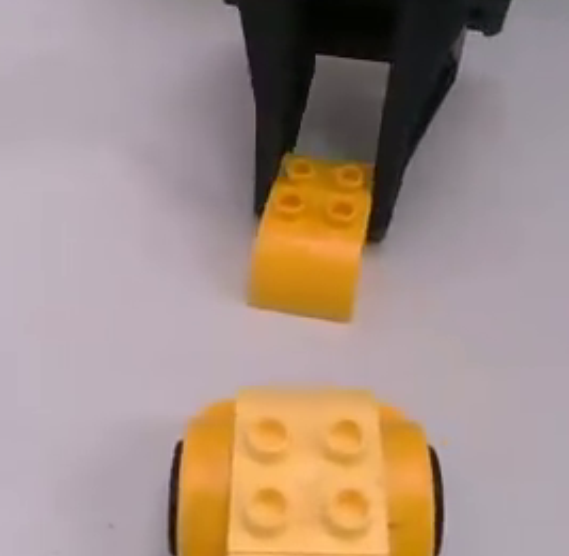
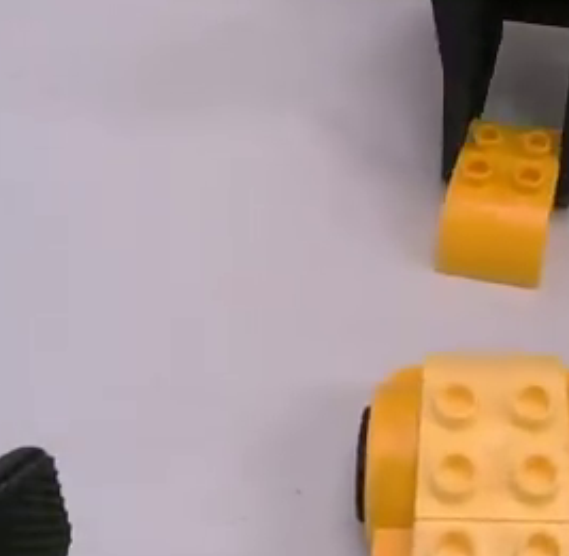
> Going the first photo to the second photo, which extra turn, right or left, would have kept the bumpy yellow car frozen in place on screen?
right
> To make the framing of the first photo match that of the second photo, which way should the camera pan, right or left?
left
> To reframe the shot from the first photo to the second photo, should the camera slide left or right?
left
